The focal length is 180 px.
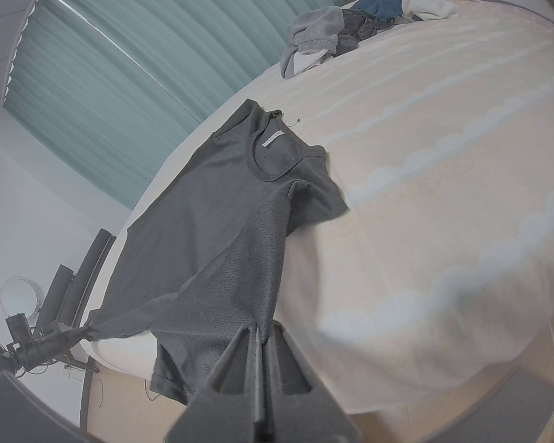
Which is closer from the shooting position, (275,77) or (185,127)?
(275,77)

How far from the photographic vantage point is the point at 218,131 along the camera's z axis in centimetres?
39.2

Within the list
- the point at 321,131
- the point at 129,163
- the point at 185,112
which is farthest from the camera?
the point at 129,163

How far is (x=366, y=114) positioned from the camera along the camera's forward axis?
16.5 centimetres

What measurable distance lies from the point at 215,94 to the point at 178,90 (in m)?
0.33

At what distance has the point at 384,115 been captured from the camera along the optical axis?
14.8 centimetres

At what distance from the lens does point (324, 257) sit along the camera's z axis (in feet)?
0.36

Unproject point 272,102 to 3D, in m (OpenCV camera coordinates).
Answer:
(-0.004, -0.258, 0.362)

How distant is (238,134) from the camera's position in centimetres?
32.5

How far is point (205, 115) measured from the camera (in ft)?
4.82

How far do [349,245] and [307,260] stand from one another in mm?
28

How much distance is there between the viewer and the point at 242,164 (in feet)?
0.83

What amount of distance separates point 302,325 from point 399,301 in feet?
0.17

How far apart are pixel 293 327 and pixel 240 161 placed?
23.1 centimetres

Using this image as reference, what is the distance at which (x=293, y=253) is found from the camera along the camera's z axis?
12.4 cm

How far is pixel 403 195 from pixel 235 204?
16.4cm

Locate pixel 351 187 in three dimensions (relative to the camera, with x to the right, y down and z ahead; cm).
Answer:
(5.3, -2.4, 12.8)

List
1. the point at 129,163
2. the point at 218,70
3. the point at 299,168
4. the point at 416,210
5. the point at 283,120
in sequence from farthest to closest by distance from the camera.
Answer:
the point at 129,163
the point at 218,70
the point at 283,120
the point at 299,168
the point at 416,210

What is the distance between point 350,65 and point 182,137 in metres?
1.76

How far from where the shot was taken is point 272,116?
11.27 inches

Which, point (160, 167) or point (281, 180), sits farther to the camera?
point (160, 167)

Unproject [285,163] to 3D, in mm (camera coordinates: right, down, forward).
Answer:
(9, -60, 190)

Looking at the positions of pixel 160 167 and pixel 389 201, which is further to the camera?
pixel 160 167
